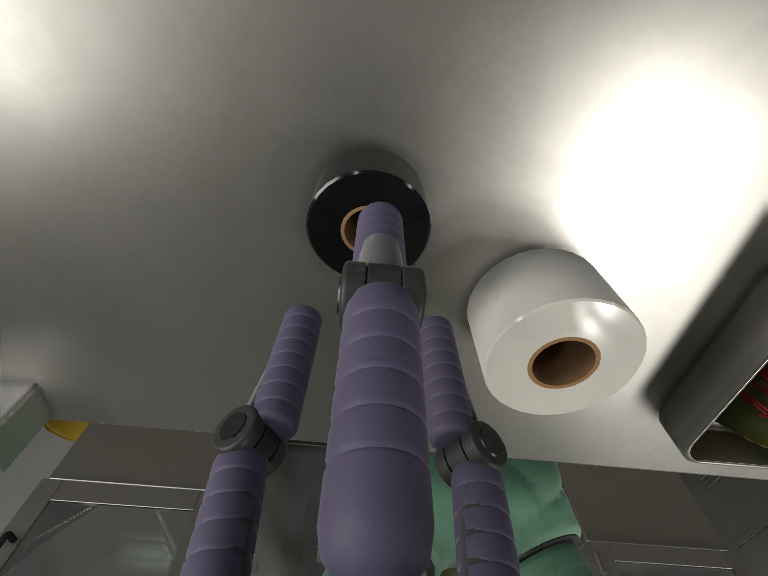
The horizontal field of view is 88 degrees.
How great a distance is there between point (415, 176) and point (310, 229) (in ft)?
0.18

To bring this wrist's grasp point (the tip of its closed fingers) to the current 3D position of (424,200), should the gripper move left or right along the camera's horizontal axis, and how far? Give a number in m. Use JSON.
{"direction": "right", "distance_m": 0.022}

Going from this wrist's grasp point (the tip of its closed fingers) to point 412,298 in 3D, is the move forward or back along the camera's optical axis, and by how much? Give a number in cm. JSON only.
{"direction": "back", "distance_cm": 5.8}

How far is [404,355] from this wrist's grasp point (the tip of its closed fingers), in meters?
0.07

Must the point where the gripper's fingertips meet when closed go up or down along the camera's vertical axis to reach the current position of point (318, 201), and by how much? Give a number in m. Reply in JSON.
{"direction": "up", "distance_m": 0.045}

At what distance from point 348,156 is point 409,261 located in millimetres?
55

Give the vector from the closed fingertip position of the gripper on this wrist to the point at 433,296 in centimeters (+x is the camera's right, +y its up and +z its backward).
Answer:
(3.4, 0.3, -10.7)

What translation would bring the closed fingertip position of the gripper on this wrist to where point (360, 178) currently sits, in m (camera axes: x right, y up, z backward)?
(-0.006, 0.054, -0.032)

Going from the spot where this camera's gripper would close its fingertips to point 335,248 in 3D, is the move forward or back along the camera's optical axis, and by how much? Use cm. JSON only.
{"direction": "forward", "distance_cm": 5.2}

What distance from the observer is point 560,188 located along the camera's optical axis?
0.660ft

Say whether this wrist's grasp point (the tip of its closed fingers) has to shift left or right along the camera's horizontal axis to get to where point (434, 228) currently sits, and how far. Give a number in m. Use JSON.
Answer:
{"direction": "right", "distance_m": 0.031}

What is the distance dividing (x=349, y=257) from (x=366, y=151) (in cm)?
4.9

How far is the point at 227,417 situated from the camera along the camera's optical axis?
108mm

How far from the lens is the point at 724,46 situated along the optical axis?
0.548ft

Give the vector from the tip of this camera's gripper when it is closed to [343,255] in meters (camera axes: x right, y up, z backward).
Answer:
(-0.015, 0.024, -0.054)

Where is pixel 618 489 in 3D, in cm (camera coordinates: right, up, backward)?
(96.5, -82.9, -163.0)

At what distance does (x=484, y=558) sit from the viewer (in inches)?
3.35

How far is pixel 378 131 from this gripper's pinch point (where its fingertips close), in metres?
0.10

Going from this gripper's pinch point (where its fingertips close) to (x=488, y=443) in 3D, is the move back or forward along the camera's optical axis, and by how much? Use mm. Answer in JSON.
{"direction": "back", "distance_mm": 24}

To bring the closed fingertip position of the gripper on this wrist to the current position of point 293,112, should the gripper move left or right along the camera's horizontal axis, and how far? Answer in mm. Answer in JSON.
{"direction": "left", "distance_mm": 37}
